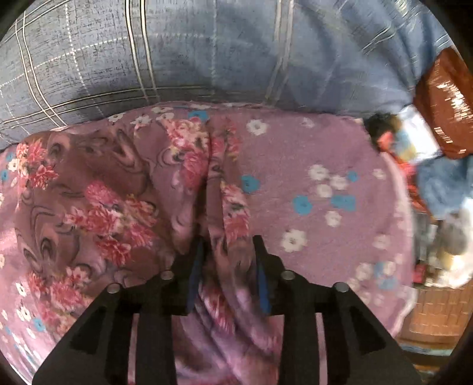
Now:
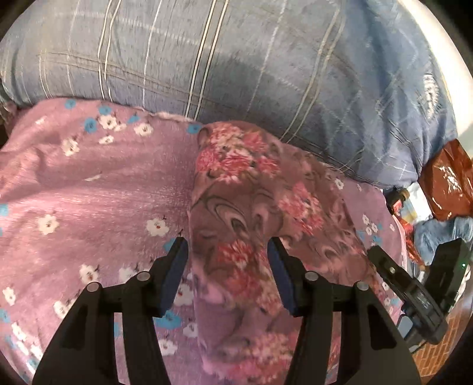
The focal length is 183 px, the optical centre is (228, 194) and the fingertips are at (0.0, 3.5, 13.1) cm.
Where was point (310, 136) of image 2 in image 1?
[176, 79]
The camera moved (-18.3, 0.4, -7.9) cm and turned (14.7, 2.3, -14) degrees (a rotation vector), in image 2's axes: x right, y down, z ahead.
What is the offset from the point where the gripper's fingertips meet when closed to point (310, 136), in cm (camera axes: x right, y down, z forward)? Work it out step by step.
In image 1: (176, 79)
Lens distortion: too large to triangulate
Depth ≈ 29.7 cm
Right of the camera ≈ 14.9 cm
Down from the camera ≈ -10.5 cm
From the fingertips = (right, down, depth) - fingertips = (14.9, -10.5, 29.7) - (0.0, 3.5, 13.1) = (14.9, -14.0, 16.6) cm
Between the fingers? no
